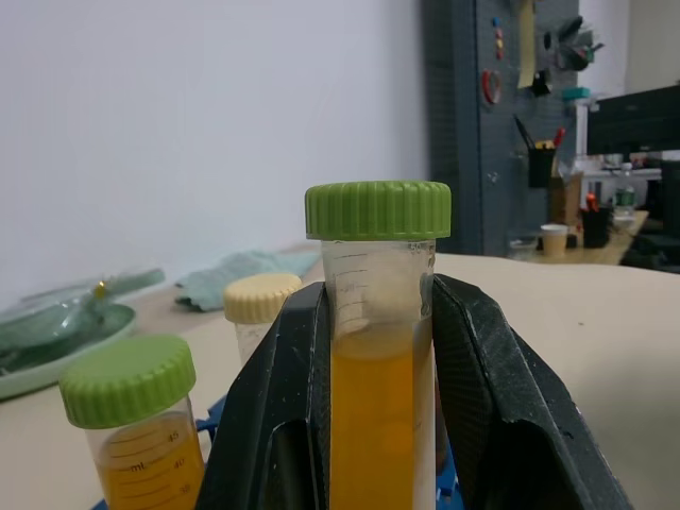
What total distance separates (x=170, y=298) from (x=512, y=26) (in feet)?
3.786

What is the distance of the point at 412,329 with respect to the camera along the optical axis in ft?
0.299

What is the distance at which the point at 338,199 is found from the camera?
0.080 metres

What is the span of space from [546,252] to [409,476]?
130.0cm

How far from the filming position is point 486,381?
0.201 ft

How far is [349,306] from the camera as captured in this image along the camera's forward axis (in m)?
0.092

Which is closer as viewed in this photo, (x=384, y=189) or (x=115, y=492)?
(x=384, y=189)

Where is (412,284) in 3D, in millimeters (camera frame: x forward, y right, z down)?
(89, 15, 6)

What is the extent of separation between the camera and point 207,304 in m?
0.526

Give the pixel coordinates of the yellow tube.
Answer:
(379, 352)

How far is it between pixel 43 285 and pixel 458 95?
3.275ft

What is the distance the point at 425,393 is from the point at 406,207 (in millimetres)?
45

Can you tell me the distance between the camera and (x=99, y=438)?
10.8cm

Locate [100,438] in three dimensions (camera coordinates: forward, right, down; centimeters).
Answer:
(10.9, -6.3, 4.8)

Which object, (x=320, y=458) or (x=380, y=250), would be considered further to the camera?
(x=380, y=250)

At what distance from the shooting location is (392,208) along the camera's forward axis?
0.078m

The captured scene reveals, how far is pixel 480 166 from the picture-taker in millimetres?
1096

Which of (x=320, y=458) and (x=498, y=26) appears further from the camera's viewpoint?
(x=498, y=26)
